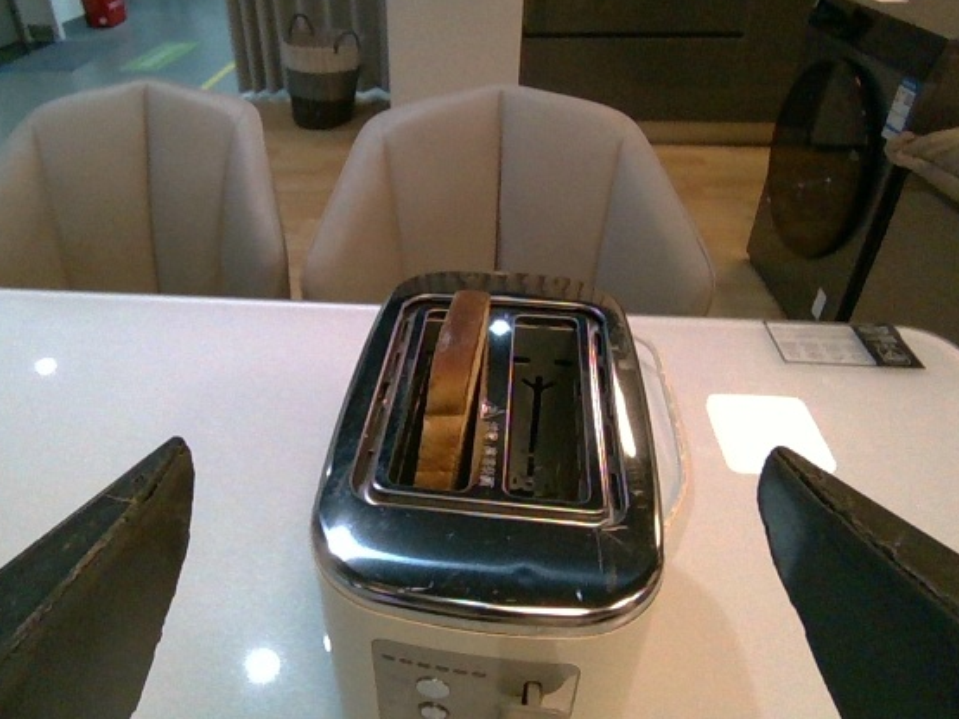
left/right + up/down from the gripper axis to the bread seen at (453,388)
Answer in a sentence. The gripper should go 8 mm to the right and 124 mm down.
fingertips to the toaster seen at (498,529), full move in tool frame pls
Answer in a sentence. It's 25 mm to the right, 148 mm down and 124 mm forward.
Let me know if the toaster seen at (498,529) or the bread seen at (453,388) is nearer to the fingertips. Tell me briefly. Looks like the toaster.
